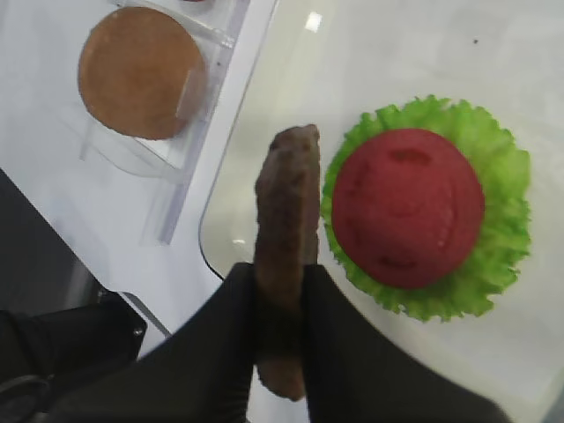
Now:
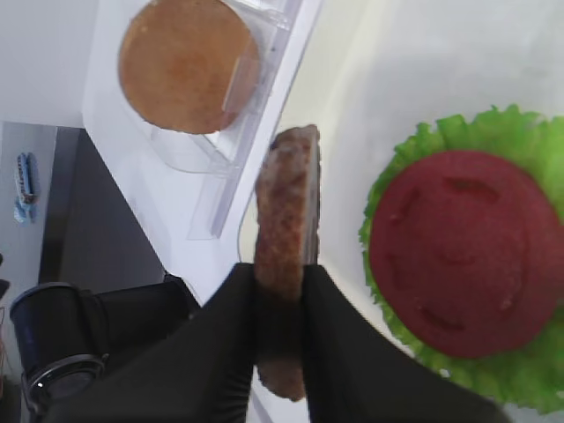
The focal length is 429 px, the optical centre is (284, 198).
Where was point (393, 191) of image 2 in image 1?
[347, 168]
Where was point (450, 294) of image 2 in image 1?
[401, 241]
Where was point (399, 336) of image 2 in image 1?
[361, 286]
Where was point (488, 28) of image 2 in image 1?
[407, 41]
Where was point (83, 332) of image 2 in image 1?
[24, 354]
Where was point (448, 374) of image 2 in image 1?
[404, 308]
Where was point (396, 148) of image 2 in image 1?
[345, 135]
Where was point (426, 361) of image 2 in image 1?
[384, 302]
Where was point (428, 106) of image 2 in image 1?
[365, 103]
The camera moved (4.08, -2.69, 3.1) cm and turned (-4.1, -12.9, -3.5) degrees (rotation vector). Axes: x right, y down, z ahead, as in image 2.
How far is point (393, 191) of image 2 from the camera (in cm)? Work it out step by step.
Match in image 1: (347, 168)
Lens distortion: small
Corrected for the turn = (347, 168) rotated by (4.1, 12.9, 3.5) degrees = (455, 141)
Parallax in x = 455 - 393 = 62 px
Pixels from centre = 455 - 284 = 171 px
Depth = (focal length * move right - pixels from centre * move ahead) / parallax = (429 * 4.08 - 171 * 3.1) / 62 = (1750.32 - 530.1) / 62 = 1220.22 / 62 = 19.7 cm
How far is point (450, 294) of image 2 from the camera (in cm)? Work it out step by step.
Match in image 1: (401, 241)
Lens distortion: small
Corrected for the turn = (401, 241) rotated by (4.1, 12.9, 3.5) degrees = (510, 223)
Parallax in y = 223 - 294 = -71 px
Pixels from centre = 223 - 198 = 25 px
Depth = (focal length * move down - pixels from centre * move ahead) / parallax = (429 * (-2.69) - 25 * 3.1) / (-71) = (-1154.01 - 77.5) / (-71) = -1231.51 / (-71) = 17.3 cm
